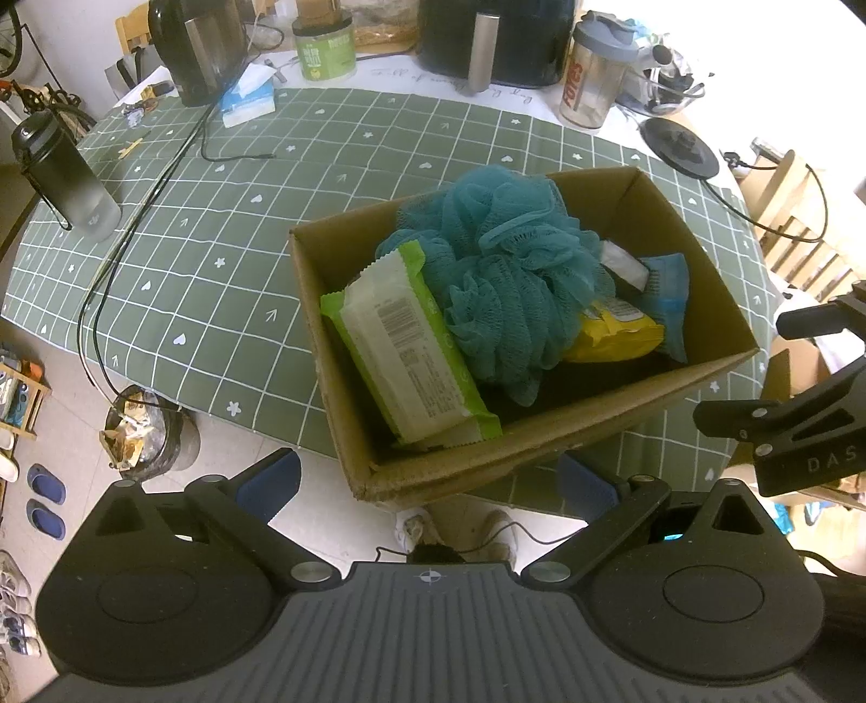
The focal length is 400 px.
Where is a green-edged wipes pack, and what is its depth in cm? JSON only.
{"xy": [409, 349], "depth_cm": 20.4}
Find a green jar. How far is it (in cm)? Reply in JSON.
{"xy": [324, 52], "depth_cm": 48.0}
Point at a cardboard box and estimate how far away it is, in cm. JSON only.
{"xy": [547, 443], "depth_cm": 18.4}
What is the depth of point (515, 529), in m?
0.909
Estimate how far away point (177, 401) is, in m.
0.348
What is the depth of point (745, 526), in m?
0.065
